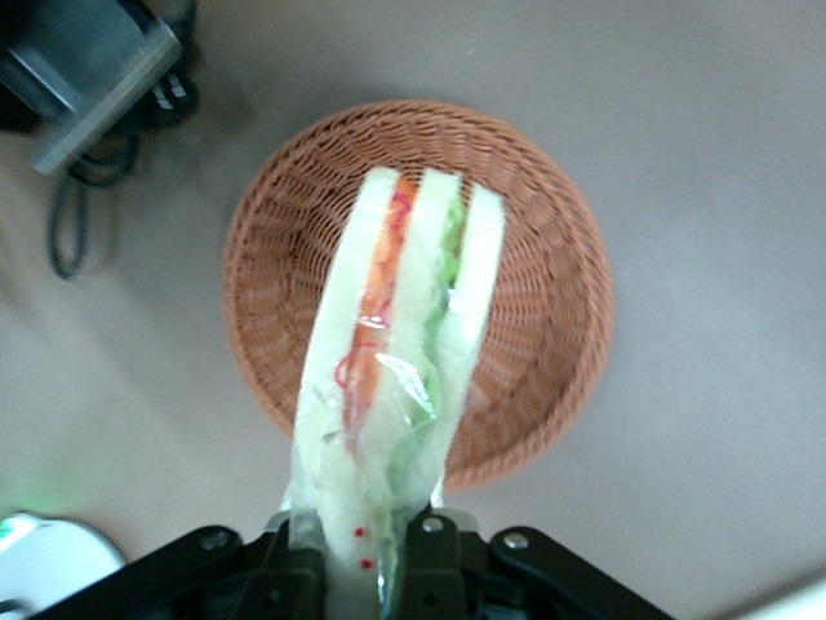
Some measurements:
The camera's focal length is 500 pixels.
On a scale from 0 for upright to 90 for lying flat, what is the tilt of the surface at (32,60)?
76°

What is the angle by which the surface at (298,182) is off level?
62°

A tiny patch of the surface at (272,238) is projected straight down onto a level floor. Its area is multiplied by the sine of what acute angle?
26°

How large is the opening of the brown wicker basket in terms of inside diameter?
26.6 cm

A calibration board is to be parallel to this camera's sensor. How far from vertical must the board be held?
72°

